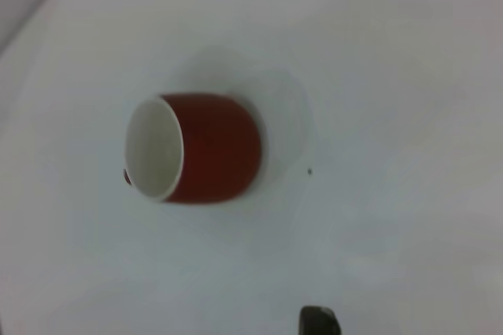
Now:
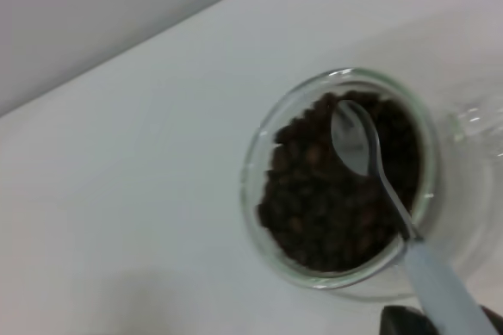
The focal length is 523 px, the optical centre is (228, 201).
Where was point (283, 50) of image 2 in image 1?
out of view
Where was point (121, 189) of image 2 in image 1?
[165, 4]
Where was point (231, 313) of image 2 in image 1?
[277, 40]
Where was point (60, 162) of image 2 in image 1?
[108, 14]
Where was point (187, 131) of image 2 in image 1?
out of view
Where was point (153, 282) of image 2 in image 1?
[211, 56]
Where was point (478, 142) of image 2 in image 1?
out of view
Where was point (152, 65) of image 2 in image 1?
out of view
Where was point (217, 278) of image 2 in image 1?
[260, 22]
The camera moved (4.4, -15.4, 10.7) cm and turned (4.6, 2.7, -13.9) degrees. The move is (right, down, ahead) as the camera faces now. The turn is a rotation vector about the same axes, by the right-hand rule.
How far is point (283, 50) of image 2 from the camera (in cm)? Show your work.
Same point in image 1: out of view, so can't triangulate
Depth: about 33.3 cm
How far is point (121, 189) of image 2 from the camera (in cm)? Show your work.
Same point in image 1: (165, 4)
Lens distortion: small
With the camera's turn undone = (165, 4) rotated by (-4.6, -2.7, 13.9) degrees = (185, 38)
Disparity in y = 38 - 189 = -151 px
Pixels from centre = 38 - 201 = -163 px
Depth = (focal length * move down - pixels from centre * move ahead) / disparity = (523 * (-15.4) - (-163) * 10.7) / (-151) = (-8054.2 - (-1744.1)) / (-151) = -6310.1 / (-151) = 41.8 cm
